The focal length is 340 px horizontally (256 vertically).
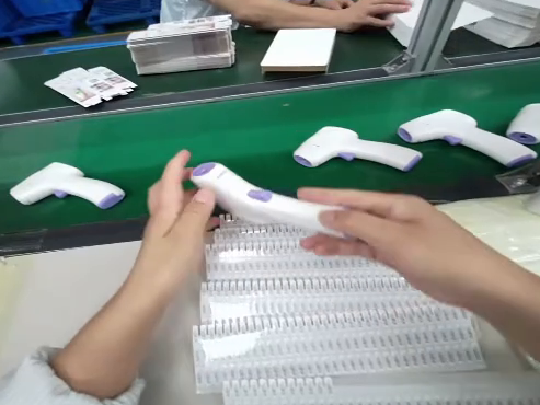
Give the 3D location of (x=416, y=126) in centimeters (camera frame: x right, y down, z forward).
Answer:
(19.9, -14.0, 47.2)

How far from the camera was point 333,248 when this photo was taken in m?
0.284

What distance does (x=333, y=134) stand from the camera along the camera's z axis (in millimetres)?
469

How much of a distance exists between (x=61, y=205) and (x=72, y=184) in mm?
45

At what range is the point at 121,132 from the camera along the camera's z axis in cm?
54.4

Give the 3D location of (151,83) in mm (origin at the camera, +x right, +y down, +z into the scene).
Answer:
(-235, -314, 623)

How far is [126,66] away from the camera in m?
0.672

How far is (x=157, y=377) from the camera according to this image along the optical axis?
1.024 ft

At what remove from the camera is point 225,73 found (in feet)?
2.097

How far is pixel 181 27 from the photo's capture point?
590 mm

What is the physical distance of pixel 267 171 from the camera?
0.543 m

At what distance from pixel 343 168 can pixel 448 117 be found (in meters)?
0.166

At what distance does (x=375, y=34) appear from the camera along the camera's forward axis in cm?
76.5

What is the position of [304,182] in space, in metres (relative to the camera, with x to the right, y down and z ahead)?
(0.048, -0.043, 0.501)
